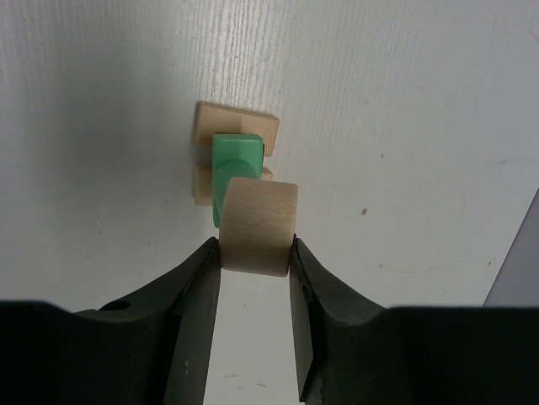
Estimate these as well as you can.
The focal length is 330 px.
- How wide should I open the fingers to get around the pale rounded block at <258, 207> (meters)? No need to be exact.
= 0.03
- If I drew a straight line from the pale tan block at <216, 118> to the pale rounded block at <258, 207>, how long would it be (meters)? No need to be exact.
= 0.12
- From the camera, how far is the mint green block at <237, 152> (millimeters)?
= 202
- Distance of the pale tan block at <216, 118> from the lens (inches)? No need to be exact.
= 9
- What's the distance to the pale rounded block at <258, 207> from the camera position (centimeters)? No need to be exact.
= 14
